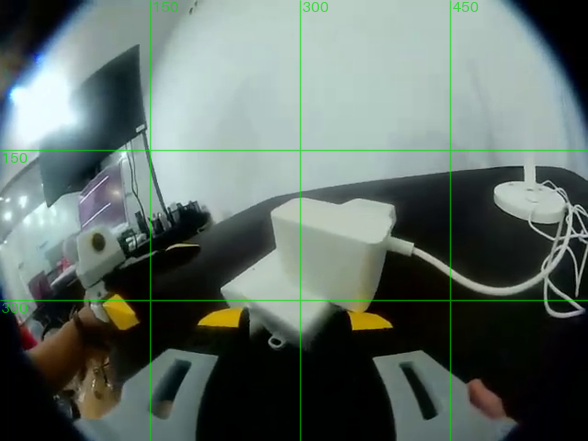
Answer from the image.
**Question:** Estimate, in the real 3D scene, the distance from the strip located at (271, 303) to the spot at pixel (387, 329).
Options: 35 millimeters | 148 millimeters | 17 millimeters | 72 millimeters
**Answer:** 72 millimeters

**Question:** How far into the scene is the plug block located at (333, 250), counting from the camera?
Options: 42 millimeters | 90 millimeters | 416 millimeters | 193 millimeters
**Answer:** 90 millimeters

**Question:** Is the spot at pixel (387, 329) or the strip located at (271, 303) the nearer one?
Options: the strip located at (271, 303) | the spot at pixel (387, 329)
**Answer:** the spot at pixel (387, 329)

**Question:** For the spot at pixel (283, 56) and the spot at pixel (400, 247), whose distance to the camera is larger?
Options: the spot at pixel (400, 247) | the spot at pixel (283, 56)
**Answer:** the spot at pixel (283, 56)

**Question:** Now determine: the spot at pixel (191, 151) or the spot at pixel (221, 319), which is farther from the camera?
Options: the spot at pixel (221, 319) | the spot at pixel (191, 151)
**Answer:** the spot at pixel (191, 151)

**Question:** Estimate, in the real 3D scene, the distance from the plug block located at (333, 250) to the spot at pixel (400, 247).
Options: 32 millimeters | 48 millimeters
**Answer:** 32 millimeters

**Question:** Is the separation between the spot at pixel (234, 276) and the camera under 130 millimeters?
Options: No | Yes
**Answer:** No

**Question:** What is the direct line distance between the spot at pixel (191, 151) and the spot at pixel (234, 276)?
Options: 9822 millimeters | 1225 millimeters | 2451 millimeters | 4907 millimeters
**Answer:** 1225 millimeters

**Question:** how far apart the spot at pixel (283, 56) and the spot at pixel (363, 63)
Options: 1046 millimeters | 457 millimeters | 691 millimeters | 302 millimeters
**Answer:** 302 millimeters

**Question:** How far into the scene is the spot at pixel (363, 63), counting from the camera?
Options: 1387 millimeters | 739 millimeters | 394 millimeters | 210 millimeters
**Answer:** 394 millimeters

